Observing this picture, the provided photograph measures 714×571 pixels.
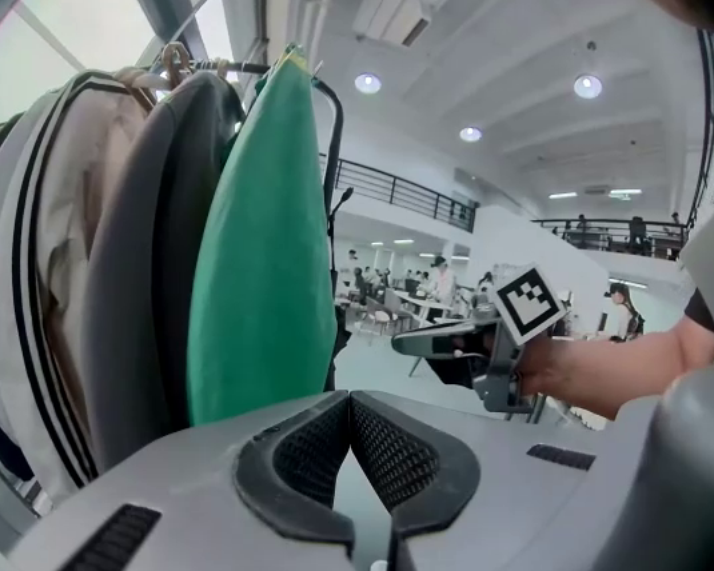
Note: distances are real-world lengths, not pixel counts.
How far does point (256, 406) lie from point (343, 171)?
5.49 meters

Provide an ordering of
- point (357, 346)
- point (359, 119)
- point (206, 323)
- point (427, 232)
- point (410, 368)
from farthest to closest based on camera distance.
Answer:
point (427, 232)
point (359, 119)
point (357, 346)
point (410, 368)
point (206, 323)

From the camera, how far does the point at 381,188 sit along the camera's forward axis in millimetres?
5051

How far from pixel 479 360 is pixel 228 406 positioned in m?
0.25

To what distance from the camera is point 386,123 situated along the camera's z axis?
448.0 centimetres

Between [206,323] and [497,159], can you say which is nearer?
[206,323]

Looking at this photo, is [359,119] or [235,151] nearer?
[235,151]

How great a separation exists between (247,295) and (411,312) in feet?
11.72

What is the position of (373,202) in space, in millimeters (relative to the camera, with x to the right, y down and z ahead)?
(428, -2163, 5035)

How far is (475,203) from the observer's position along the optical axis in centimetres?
586.8

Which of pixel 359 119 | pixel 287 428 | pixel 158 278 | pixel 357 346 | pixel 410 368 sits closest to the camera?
pixel 287 428

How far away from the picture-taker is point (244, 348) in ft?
0.40

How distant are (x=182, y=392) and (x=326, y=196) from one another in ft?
1.31

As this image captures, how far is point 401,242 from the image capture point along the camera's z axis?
5570 millimetres

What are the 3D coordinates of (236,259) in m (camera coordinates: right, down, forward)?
(-0.078, -0.018, 0.118)

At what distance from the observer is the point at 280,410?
0.264 feet

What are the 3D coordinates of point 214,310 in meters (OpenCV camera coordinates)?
(-0.092, 0.015, 0.112)

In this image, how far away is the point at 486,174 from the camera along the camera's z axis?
5285mm

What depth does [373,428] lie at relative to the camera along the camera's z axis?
0.264ft

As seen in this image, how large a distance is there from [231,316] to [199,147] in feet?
0.63

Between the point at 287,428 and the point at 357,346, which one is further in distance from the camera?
the point at 357,346

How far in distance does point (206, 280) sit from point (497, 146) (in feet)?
23.71

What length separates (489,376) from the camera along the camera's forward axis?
18.8cm
